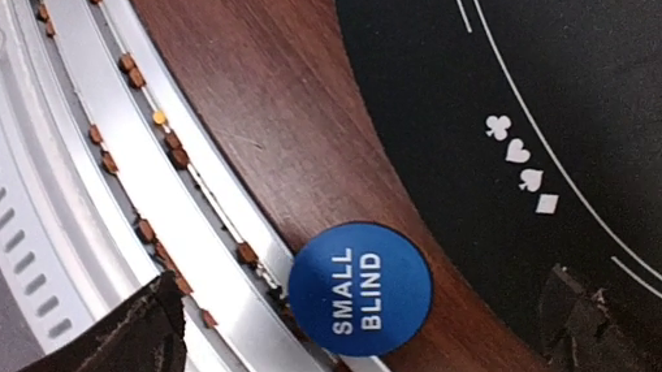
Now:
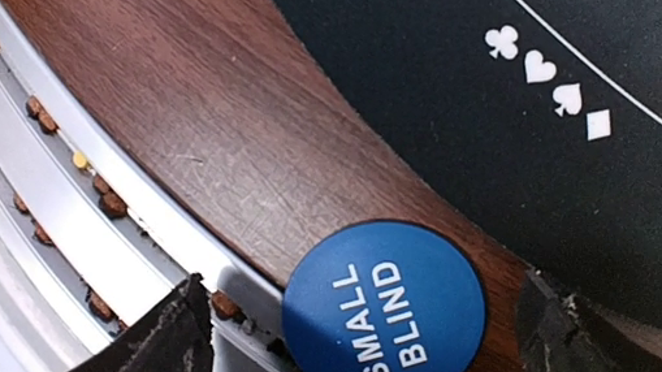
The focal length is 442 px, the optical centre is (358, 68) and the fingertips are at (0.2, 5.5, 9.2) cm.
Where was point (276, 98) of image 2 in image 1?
[328, 119]
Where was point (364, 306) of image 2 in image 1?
[349, 279]
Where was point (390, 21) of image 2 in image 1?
[423, 89]
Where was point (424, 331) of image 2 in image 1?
[385, 308]
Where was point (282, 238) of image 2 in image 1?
[305, 218]
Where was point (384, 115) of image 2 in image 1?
[401, 153]
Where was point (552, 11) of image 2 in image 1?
[541, 113]
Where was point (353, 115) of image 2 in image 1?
[379, 147]
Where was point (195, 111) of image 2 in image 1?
[266, 111]
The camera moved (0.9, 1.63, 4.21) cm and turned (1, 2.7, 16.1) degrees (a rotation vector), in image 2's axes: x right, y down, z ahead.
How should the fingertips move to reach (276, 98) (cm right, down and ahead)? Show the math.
In image 1: (328, 119)
Lens distortion: small
Without the rotation = (328, 119) rotated by (-1, -2.7, -16.1) degrees = (324, 136)
Shift in x = 324 - 276 = 48 px
Pixels from centre = 324 - 358 = -34 px
Depth = (focal length · move right - pixels from centre · move ahead) / shift = (442 · 0.9 - (-34) · 4.21) / 48 = (397.8 - (-143.14)) / 48 = 540.94 / 48 = 11.3 cm
Right of the camera = (x - centre x) · depth / focal length = (276 - 358) · 11.3 / 442 = -2.1 cm
Down from the camera = (y - centre y) · depth / focal length = (98 - 68) · 11.3 / 442 = 0.8 cm
From the fingertips = (right, down, depth) - fingertips = (-2.1, 0.8, 11.3) - (0.2, 5.5, 9.2) = (-2.3, -4.7, 2.1) cm
Between the fingers? no
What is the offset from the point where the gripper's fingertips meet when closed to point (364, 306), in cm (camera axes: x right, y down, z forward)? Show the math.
In image 1: (349, 279)
Lens distortion: too large to triangulate
Depth by eye ≈ 9.4 cm
Right of the camera ≈ 0.1 cm
Down from the camera ≈ 5.6 cm
From the fingertips = (right, down, depth) - fingertips = (0.1, 5.6, 9.4) - (0.2, 5.5, 9.2) = (-0.1, 0.1, 0.2) cm
Between the fingers? yes
